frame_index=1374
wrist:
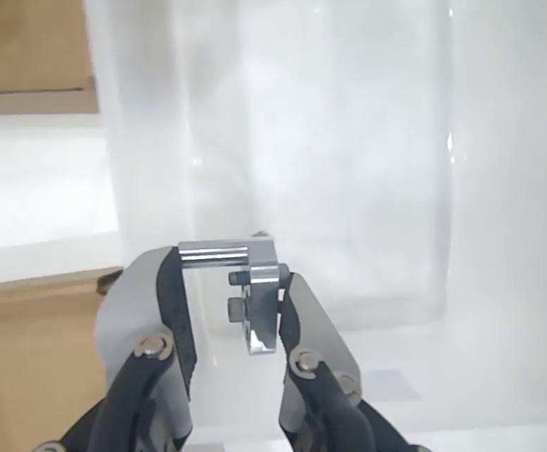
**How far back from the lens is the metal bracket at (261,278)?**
12.7 cm

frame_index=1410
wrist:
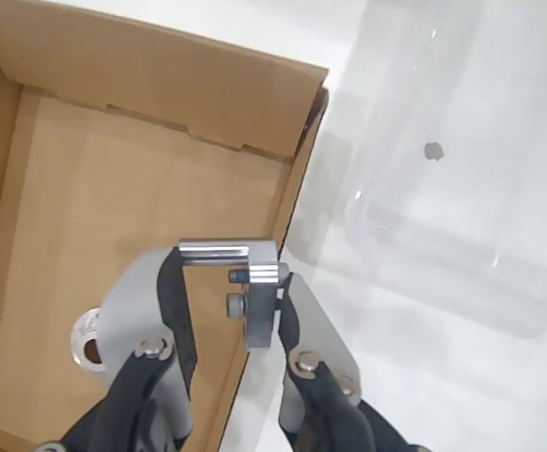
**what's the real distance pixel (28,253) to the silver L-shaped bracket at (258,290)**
19.4 cm

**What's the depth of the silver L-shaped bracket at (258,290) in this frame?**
12.9 cm

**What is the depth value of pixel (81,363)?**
20.8 cm

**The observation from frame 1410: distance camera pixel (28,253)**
21.8 cm

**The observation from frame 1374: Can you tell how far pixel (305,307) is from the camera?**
11.6 cm

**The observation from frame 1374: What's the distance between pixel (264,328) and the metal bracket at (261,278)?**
2.1 cm

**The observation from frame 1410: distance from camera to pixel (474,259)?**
24.6 cm

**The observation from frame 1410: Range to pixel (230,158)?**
23.5 cm

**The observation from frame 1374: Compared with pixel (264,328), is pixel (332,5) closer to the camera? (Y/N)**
N

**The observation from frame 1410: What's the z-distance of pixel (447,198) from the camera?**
24.6 cm

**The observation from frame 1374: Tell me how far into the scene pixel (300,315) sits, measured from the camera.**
11.2 cm

